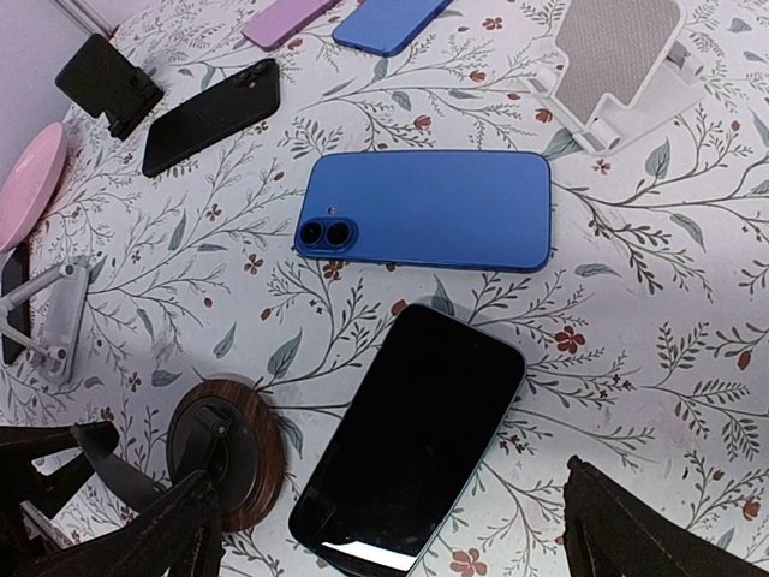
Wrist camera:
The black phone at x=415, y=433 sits 3.8 inches from the gripper's fingertips.
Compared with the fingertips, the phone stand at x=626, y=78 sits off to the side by 4.7 inches to the right.
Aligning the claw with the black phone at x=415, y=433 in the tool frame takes 0.5 inches to the right and 2.2 inches down.
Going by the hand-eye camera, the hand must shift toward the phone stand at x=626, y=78 up.
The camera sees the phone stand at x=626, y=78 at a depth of 6.4 inches.
